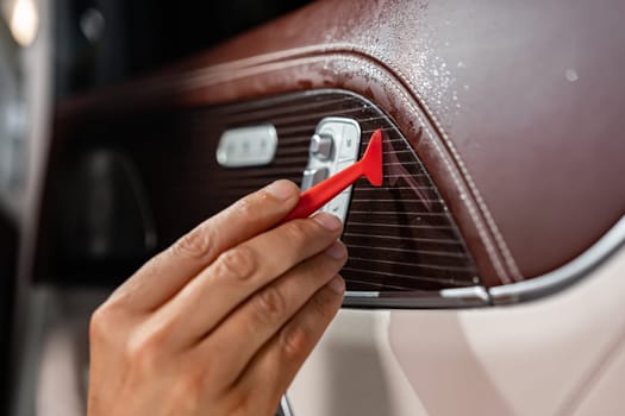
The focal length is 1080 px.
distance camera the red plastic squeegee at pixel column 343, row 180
Looking through the camera, the red plastic squeegee at pixel column 343, row 180 is about 50.7 centimeters away.
